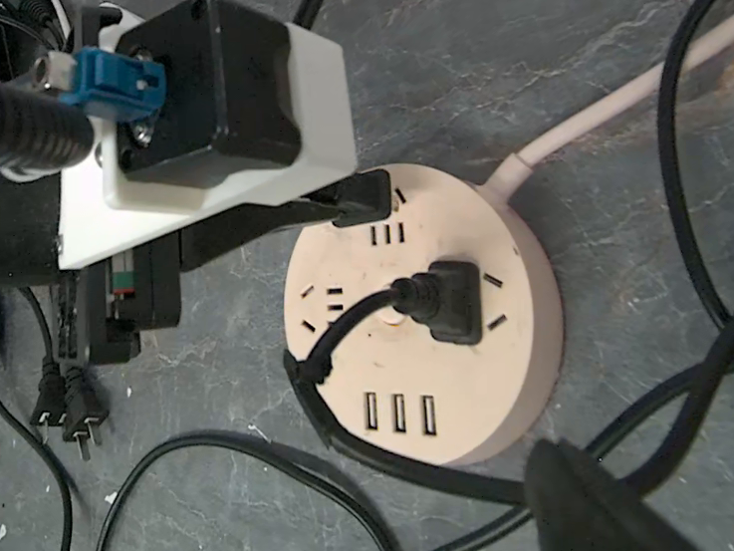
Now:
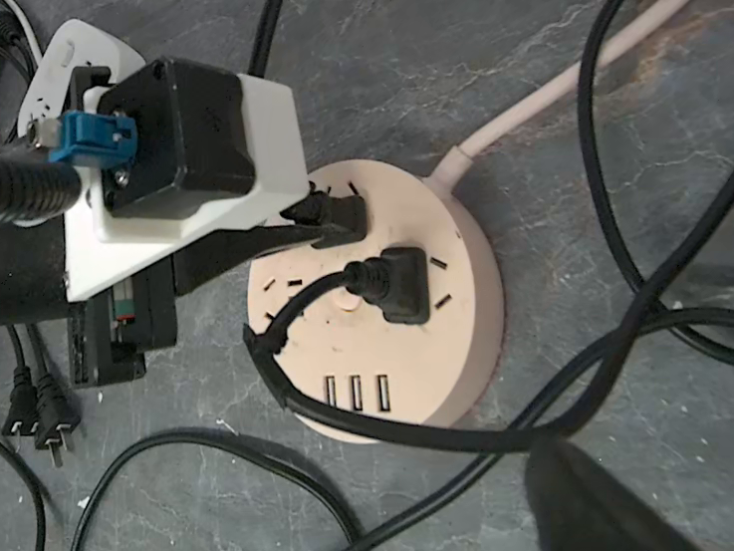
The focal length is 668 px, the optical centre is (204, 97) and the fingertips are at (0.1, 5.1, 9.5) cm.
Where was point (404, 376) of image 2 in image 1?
[453, 398]
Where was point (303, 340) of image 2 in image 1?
[342, 352]
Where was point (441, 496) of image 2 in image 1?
[493, 529]
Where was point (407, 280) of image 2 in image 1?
[458, 298]
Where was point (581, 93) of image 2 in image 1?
[661, 98]
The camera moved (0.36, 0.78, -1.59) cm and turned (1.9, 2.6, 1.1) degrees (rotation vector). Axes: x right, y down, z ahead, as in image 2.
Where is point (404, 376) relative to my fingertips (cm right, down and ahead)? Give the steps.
In image 1: (453, 398)
Lens distortion: small
With the camera's turn undone = (453, 398) rotated by (-1.9, -2.6, -1.1) degrees = (428, 415)
Disparity in y = 415 - 376 = 39 px
Pixels from centre = 415 - 97 = 318 px
Depth = (focal length * move down - pixels from centre * move ahead) / disparity = (668 * 0.78 - 318 * (-1.59)) / 39 = (521.04 - (-505.62)) / 39 = 1026.66 / 39 = 26.3 cm
Right of the camera ~ 7.9 cm
Down from the camera ~ 10.3 cm
Offset = (right, down, depth) - fingertips = (7.9, 10.3, 26.3) - (0.1, 5.1, 9.5) = (7.8, 5.2, 16.8) cm
If I closed now, would that point be between the fingertips? no
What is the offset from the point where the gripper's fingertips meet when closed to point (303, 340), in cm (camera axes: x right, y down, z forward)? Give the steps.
In image 1: (342, 352)
Lens distortion: small
With the camera's turn undone = (342, 352) rotated by (-1.9, -2.6, -1.1) degrees = (317, 373)
Disparity in y = 373 - 340 = 33 px
Pixels from centre = 373 - 97 = 276 px
Depth = (focal length * move down - pixels from centre * move ahead) / disparity = (668 * 0.78 - 276 * (-1.59)) / 33 = (521.04 - (-438.84)) / 33 = 959.88 / 33 = 29.1 cm
Right of the camera ~ 4.3 cm
Down from the camera ~ 9.9 cm
Offset = (right, down, depth) - fingertips = (4.3, 9.9, 29.1) - (0.1, 5.1, 9.5) = (4.2, 4.8, 19.6) cm
If I closed now, would that point be between the fingertips? no
